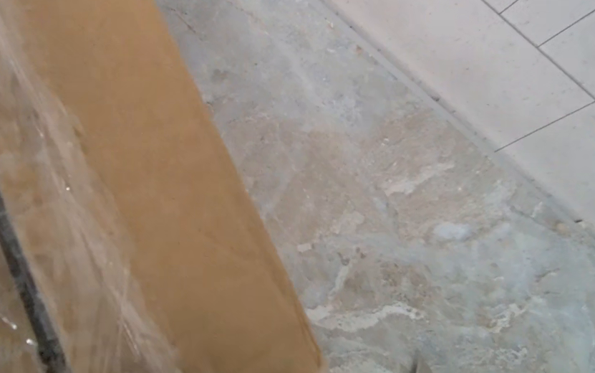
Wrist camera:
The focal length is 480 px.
how far away is the surface at (x=294, y=328) from the camera in this shot
A. 5.1 inches
B. 49.7 inches
C. 23.3 inches
D. 10.9 inches
A. 5.1 inches
Which lies at the greater depth: the surface at (x=515, y=218) or the surface at (x=398, y=293)?
A. the surface at (x=515, y=218)
B. the surface at (x=398, y=293)
A. the surface at (x=515, y=218)
which of the surface at (x=63, y=352) and the surface at (x=422, y=211) does the camera see from farther away
A. the surface at (x=422, y=211)
B. the surface at (x=63, y=352)
A. the surface at (x=422, y=211)
Judging from the image, how far is the surface at (x=422, y=211) from the surface at (x=398, y=293)?
A. 1.1 inches
B. 0.7 inches
C. 2.6 inches
D. 1.7 inches
C. 2.6 inches
i need the depth for the surface at (x=543, y=128)
A. 10.7 inches
B. 29.8 inches
C. 6.4 inches
D. 17.8 inches
D. 17.8 inches
How far is it from the surface at (x=510, y=111) over to the surface at (x=515, y=218)?
A. 2.3 inches
B. 1.6 inches
C. 3.3 inches
C. 3.3 inches
